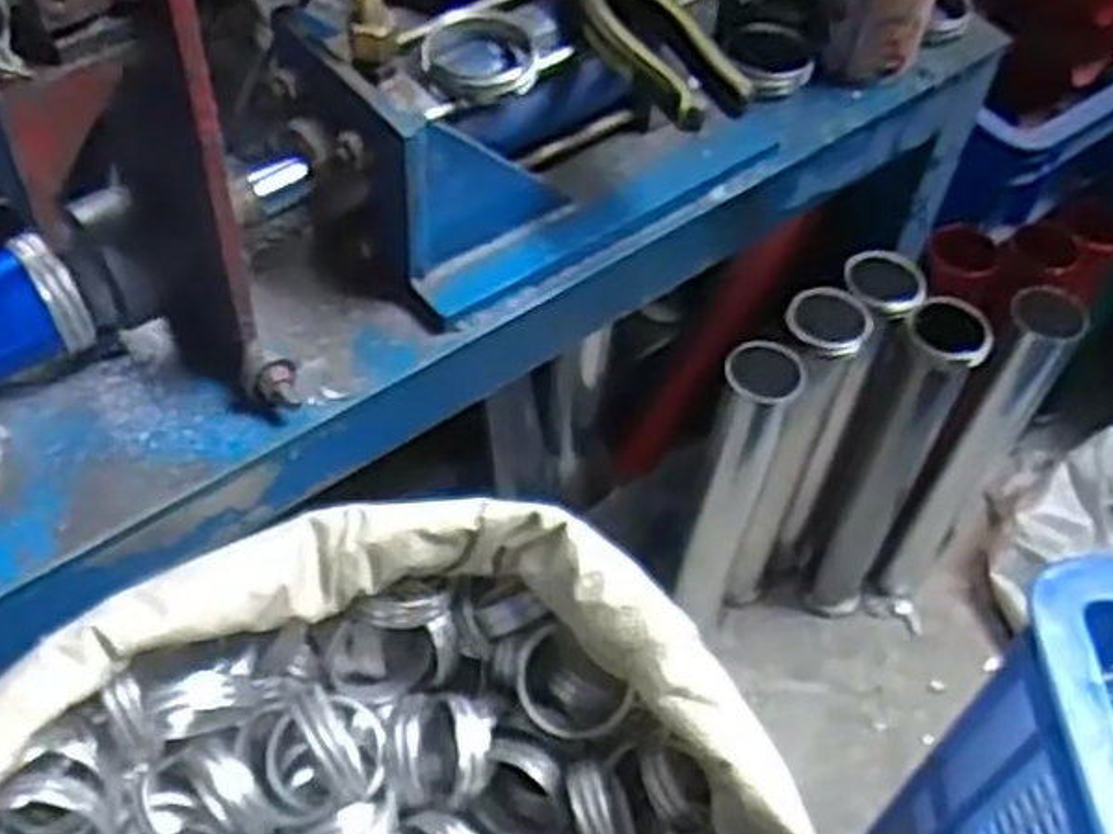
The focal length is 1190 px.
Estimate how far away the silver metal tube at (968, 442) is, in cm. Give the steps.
Opposite edges: (1063, 289), (899, 601)
True span ≈ 29.8 cm
Span in pixels = √((1063 - 899)² + (601 - 289)²) = 352 px
Depth = focal length · true span / span in pixels = 1190 · 29.8 / 352 = 100.7 cm
